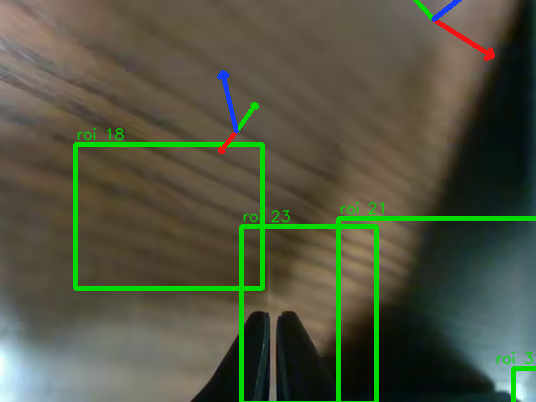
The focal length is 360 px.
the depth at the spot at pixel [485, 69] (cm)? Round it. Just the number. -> 11
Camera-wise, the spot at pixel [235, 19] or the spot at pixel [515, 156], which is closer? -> spot at pixel [235, 19]
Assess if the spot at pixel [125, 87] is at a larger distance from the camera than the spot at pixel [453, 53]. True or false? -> false
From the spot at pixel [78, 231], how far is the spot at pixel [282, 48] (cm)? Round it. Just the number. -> 6
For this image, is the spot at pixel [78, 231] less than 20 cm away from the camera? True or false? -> true
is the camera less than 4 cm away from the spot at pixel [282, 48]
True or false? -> false
